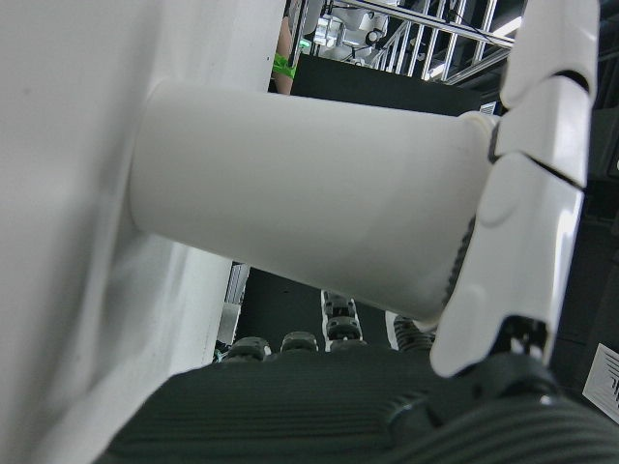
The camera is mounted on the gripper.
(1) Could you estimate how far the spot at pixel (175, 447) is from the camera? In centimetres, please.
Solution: Approximately 7.4 centimetres.
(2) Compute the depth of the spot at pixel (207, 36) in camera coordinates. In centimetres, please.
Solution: Approximately 19.9 centimetres.
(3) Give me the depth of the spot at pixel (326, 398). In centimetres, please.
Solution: Approximately 8.2 centimetres.
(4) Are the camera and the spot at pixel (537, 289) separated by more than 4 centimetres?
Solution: Yes.
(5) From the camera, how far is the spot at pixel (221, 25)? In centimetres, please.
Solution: Approximately 22.1 centimetres.
